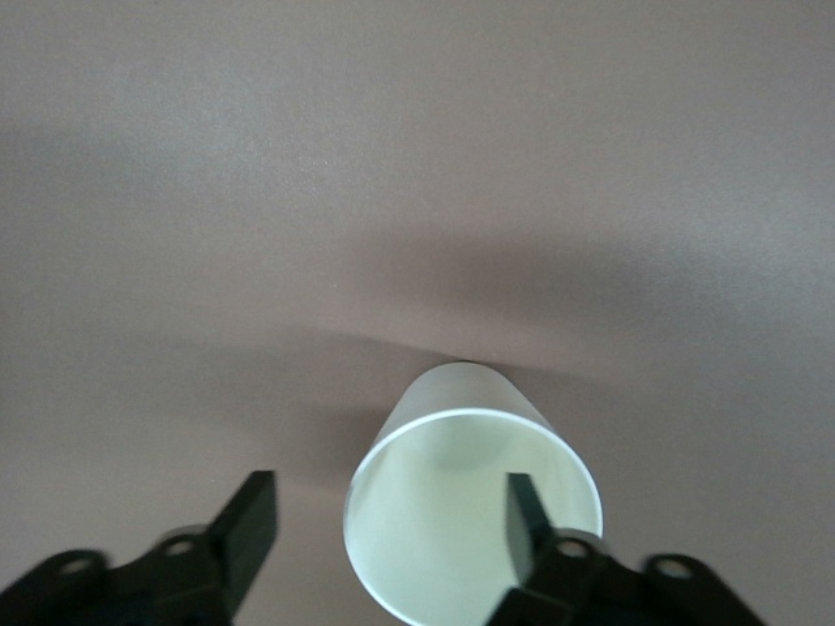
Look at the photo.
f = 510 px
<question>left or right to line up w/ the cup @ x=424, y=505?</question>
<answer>right</answer>
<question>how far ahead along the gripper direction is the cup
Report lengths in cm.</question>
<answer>4.0cm</answer>
